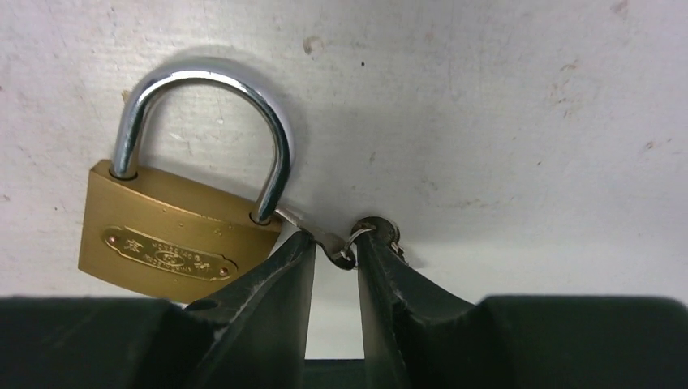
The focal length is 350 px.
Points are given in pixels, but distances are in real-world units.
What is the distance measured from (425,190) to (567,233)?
0.078 metres

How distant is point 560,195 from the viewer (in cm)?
15.0

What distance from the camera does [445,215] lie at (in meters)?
0.152

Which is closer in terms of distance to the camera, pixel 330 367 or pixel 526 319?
pixel 526 319

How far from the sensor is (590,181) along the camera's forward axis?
0.147 meters

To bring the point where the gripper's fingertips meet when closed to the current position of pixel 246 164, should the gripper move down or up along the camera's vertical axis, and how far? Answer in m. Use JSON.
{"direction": "up", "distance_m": 0.029}

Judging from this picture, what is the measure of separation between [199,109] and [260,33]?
32mm

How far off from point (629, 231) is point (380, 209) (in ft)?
0.404

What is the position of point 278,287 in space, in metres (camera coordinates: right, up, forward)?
(-0.015, -0.023, 0.086)

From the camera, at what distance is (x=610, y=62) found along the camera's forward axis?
118 mm

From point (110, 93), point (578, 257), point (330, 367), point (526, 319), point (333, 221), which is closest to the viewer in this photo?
point (526, 319)

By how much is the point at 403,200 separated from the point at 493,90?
53 millimetres

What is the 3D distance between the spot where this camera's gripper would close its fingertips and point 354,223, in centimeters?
1.0

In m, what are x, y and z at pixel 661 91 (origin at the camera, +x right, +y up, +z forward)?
(0.116, 0.037, 0.126)

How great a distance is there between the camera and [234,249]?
0.441 ft

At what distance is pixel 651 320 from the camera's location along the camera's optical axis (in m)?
0.033

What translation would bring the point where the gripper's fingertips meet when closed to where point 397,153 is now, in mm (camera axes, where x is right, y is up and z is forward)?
(24, 33, -17)

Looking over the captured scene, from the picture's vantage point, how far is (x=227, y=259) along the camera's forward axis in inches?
5.36

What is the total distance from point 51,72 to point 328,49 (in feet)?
0.282

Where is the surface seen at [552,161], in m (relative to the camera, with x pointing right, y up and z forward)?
(0.085, 0.013, 0.140)

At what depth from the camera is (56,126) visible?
0.385 feet

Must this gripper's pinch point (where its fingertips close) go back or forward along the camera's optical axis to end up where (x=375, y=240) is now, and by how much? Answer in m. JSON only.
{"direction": "back", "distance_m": 0.021}

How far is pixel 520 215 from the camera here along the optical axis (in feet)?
0.510

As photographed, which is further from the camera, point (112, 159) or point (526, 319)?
point (112, 159)

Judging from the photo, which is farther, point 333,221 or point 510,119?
point 333,221

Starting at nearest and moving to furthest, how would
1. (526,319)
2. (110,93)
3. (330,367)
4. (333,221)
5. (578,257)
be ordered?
(526,319) → (110,93) → (333,221) → (578,257) → (330,367)

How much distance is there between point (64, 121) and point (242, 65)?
0.210 ft
